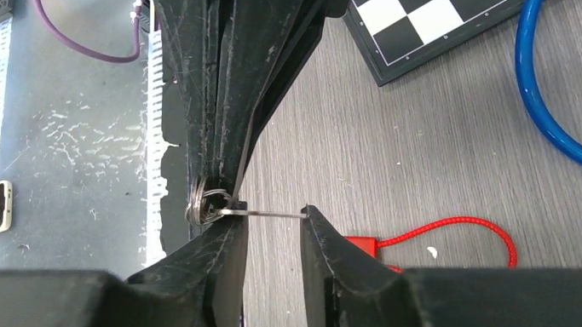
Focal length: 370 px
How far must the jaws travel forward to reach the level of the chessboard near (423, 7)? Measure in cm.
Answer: 24.6 cm.
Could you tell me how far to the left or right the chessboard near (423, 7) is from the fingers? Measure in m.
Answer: Right: 0.132 m.
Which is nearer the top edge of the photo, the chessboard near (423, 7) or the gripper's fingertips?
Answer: The chessboard near (423, 7).
